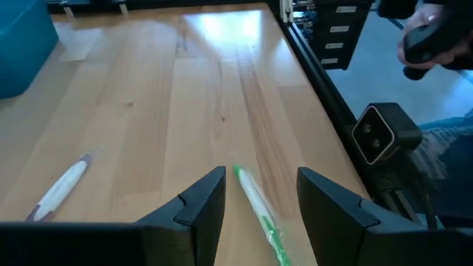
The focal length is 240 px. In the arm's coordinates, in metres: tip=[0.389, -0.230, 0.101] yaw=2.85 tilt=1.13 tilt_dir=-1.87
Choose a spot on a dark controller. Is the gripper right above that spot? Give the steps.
Dark controller: pixel (425, 41)
Going straight down, the gripper lands at: (248, 254)
Gap right in the image ≈ 0.172 m
Gap up in the image ≈ 0.167 m
Image right, in the arm's axes = (cos(yaw), sin(yaw)) = (cos(2.85), sin(2.85)) = (-0.958, 0.287)
Image up, in the arm's axes = (-sin(yaw), cos(yaw)) = (-0.287, -0.958)
Move = gap right · image right + gap up · image up = 0.172 · (-0.958, 0.287) + 0.167 · (-0.287, -0.958) = (-0.213, -0.111) m
Target = tip + move = (0.389, -0.230) + (-0.213, -0.111) = (0.176, -0.341) m
Distance to move = √((-0.213)² + (-0.111)²) = 0.240 m
Lined up (within 0.02 m)? 0.240 ≥ 0.02, so no
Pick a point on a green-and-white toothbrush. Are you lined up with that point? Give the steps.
Green-and-white toothbrush: pixel (257, 207)
Going straight down, the gripper lands at: (248, 254)
Gap right in the image ≈ 0.007 m
Gap up in the image ≈ 0.036 m
Image right, in the arm's axes = (cos(yaw), sin(yaw)) = (cos(2.85), sin(2.85)) = (-0.958, 0.287)
Image up, in the arm's axes = (-sin(yaw), cos(yaw)) = (-0.287, -0.958)
Move = gap right · image right + gap up · image up = 0.007 · (-0.958, 0.287) + 0.036 · (-0.287, -0.958) = (-0.017, -0.032) m
Target = tip + move = (0.389, -0.230) + (-0.017, -0.032) = (0.372, -0.262) m
Distance to move = √((-0.017)² + (-0.032)²) = 0.036 m
Lined up (within 0.02 m)? 0.036 ≥ 0.02, so no
